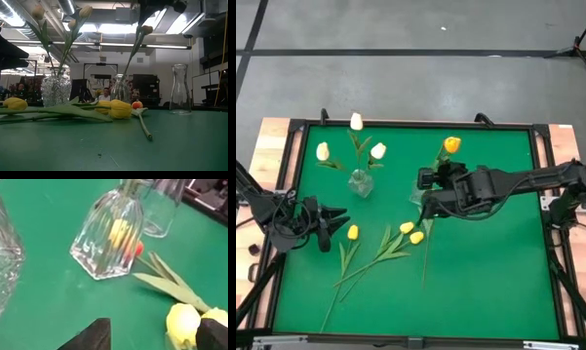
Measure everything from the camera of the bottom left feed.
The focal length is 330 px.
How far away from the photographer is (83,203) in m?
0.502

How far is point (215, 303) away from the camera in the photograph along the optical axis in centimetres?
40.0

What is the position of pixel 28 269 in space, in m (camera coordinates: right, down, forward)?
(-0.082, 0.005, 0.312)

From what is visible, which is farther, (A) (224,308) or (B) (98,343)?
(A) (224,308)

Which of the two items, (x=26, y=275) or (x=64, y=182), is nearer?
(x=26, y=275)

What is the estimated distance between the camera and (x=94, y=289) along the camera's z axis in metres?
0.325

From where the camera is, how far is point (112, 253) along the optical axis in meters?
0.344

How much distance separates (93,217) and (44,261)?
6.7 cm

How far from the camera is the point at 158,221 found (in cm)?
49.6

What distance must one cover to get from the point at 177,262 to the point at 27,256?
21.6cm

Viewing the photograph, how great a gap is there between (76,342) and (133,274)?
276 millimetres

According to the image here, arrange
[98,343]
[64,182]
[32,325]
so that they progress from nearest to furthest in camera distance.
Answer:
[98,343] < [32,325] < [64,182]

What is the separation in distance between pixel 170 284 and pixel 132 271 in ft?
0.159

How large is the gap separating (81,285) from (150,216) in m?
0.213

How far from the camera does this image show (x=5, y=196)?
42.0cm

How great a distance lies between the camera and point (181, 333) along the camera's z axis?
0.282m

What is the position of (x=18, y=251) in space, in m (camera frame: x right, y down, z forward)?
(-0.053, -0.007, 0.180)

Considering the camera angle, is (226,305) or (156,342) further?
(226,305)

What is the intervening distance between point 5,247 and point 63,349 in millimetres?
109

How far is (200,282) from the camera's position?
43.3 centimetres

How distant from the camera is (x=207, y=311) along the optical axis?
357mm

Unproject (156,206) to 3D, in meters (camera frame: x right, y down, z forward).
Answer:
(0.063, -0.086, 0.489)

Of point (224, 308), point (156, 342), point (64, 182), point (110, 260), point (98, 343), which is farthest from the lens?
point (64, 182)
